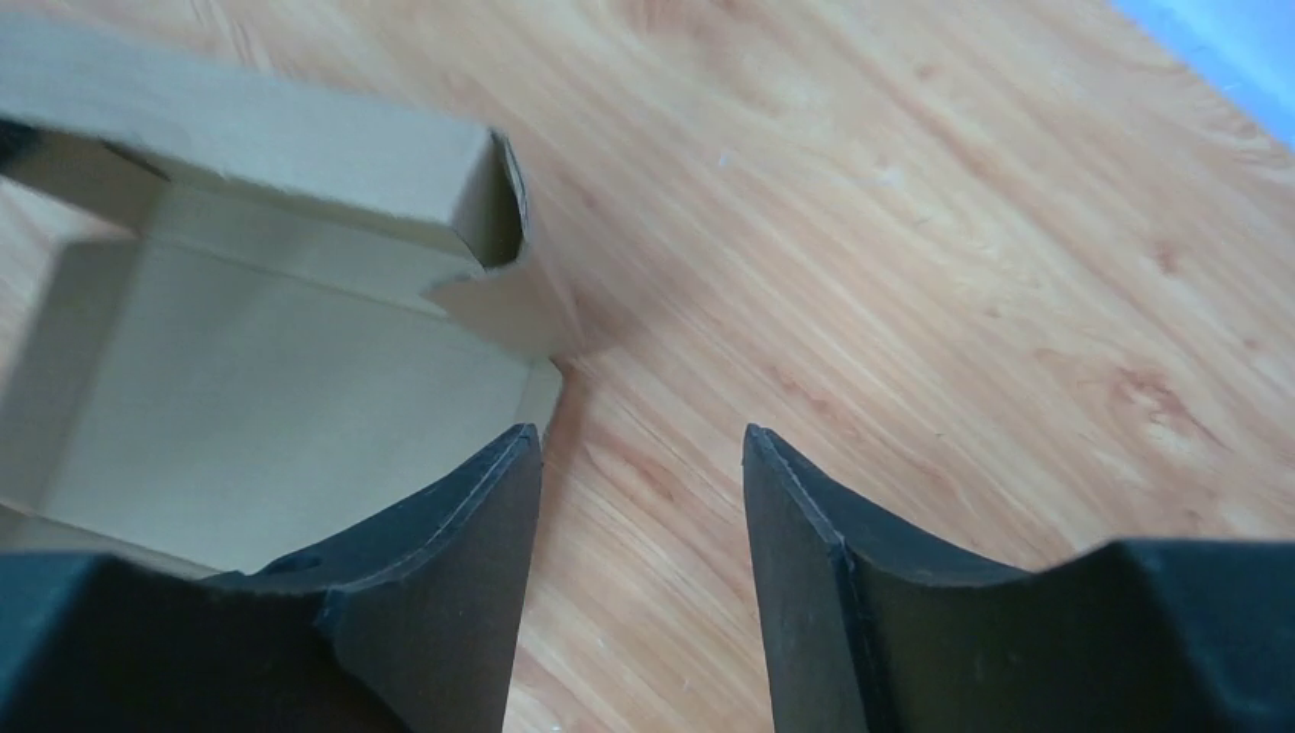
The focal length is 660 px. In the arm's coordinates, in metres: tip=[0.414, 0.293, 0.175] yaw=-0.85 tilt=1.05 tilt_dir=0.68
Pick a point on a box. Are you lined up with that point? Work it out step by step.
Box: at (275, 382)
Where the gripper would land if lowered straight down: (611, 458)
Gap right in the picture ≈ -0.152 m
Gap up in the picture ≈ 0.033 m
Picture right, in the arm's axes = (cos(yaw), sin(yaw)) = (cos(-0.85), sin(-0.85)) = (0.660, -0.751)
Picture up, in the arm's axes = (-sin(yaw), cos(yaw)) = (0.751, 0.660)
Move = gap right · picture right + gap up · picture up = -0.152 · (0.660, -0.751) + 0.033 · (0.751, 0.660) = (-0.076, 0.136) m
Goal = tip + move = (0.414, 0.293) + (-0.076, 0.136) = (0.338, 0.429) m
Distance to move = √((-0.076)² + 0.136²) = 0.156 m
Lined up (within 0.02 m)? 0.156 ≥ 0.02, so no
